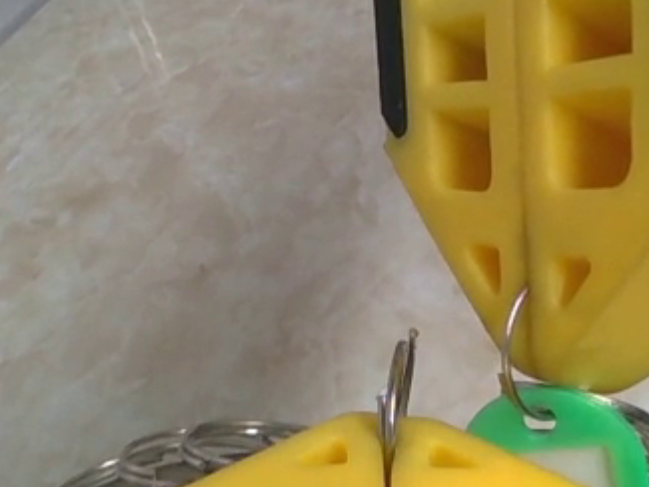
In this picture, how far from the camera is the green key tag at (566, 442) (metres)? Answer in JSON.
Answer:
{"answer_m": 0.090}
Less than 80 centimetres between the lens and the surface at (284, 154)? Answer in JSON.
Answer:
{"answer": true}
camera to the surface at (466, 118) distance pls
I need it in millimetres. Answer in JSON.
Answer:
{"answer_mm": 96}
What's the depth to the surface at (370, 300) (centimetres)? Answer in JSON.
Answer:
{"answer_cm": 47.3}
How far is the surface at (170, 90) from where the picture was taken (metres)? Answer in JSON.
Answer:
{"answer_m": 0.663}
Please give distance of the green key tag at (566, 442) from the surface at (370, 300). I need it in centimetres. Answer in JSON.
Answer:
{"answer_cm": 38.3}
